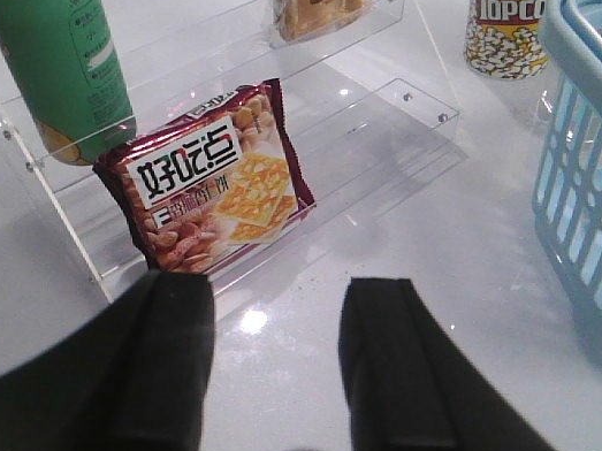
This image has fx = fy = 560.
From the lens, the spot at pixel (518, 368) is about 0.395 metres away.
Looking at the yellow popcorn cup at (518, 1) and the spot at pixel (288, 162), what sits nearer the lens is the spot at pixel (288, 162).
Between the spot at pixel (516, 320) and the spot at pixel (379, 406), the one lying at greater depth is the spot at pixel (516, 320).
